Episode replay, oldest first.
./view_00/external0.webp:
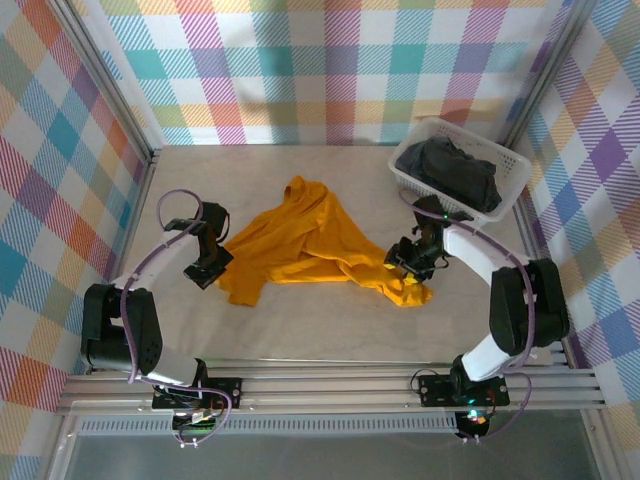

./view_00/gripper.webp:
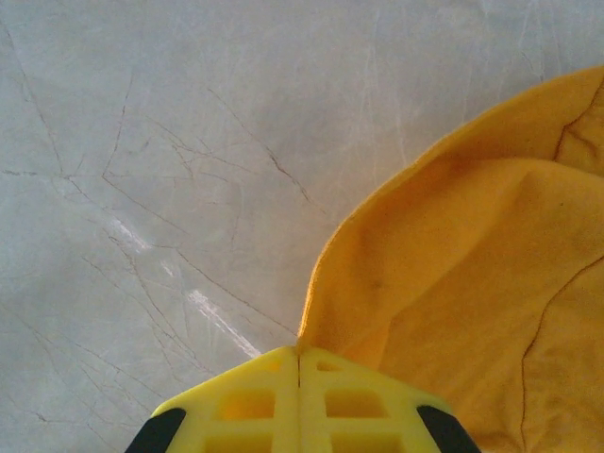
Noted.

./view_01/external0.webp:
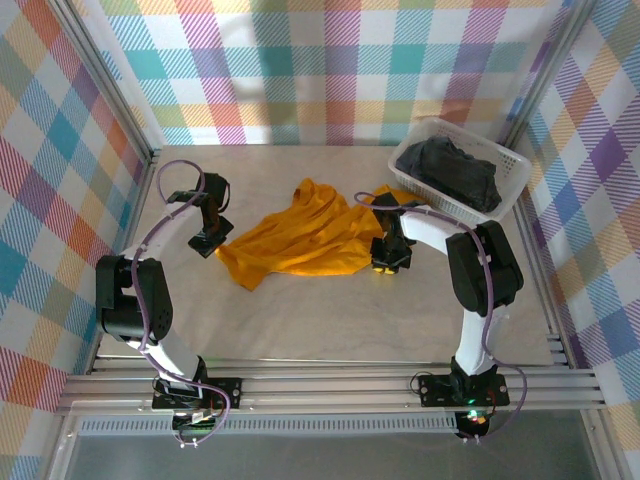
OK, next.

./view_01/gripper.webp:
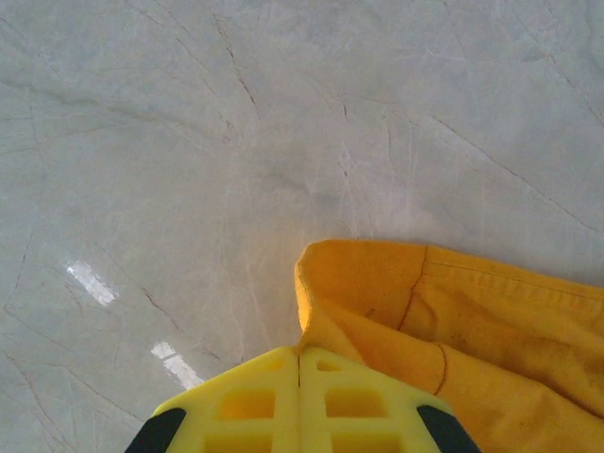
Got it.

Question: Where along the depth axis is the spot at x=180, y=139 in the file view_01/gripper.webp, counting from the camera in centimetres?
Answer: 16.2 centimetres.

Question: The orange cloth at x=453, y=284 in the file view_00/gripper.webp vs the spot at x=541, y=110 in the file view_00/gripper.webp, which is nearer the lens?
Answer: The spot at x=541, y=110 in the file view_00/gripper.webp.

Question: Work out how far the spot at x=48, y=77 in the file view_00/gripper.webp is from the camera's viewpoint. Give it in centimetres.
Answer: 13.2 centimetres.

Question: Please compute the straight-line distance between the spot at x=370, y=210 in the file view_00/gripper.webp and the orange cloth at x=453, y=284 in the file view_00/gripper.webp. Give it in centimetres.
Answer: 4.8 centimetres.

